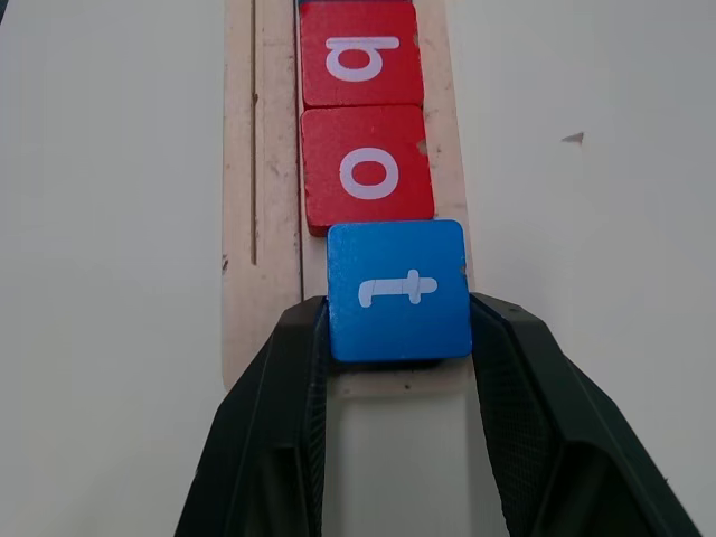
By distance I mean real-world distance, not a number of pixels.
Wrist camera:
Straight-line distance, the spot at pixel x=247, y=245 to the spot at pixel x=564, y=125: 10.3 cm.
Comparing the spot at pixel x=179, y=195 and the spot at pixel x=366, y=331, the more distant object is the spot at pixel x=179, y=195.
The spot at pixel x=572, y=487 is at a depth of 6.2 cm.
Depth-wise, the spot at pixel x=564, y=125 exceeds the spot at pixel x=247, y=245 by 2.1 cm.
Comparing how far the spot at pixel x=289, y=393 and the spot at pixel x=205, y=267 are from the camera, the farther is the spot at pixel x=205, y=267.
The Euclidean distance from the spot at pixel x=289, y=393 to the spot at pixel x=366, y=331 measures 2.9 cm.
